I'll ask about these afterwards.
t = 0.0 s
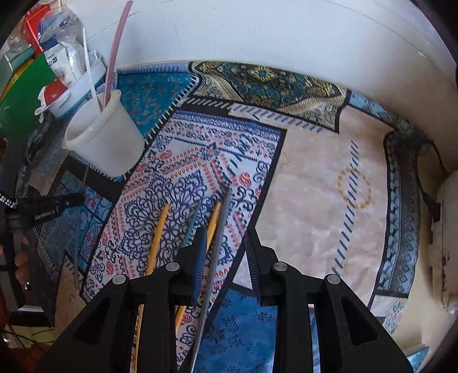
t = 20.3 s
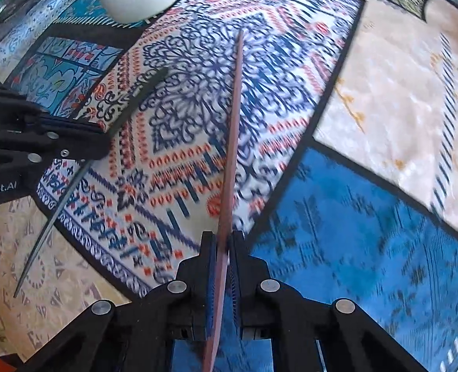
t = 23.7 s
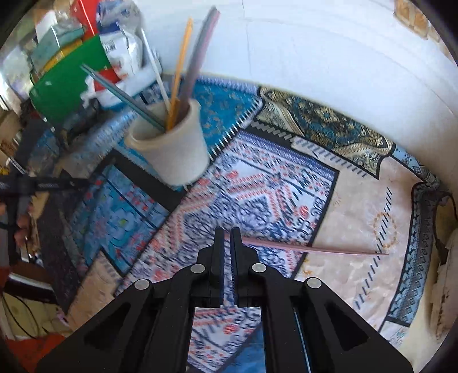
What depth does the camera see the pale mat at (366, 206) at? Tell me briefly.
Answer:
Roughly 190 mm.
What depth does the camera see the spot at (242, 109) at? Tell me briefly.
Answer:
Depth: 312 mm.
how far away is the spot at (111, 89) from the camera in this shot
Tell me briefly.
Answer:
About 167 mm from the camera.
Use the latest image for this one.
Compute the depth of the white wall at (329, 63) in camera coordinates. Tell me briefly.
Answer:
I'd say 171 mm.
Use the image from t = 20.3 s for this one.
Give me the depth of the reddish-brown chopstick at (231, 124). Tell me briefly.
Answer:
145 mm from the camera.
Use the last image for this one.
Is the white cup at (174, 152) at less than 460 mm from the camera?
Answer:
Yes.
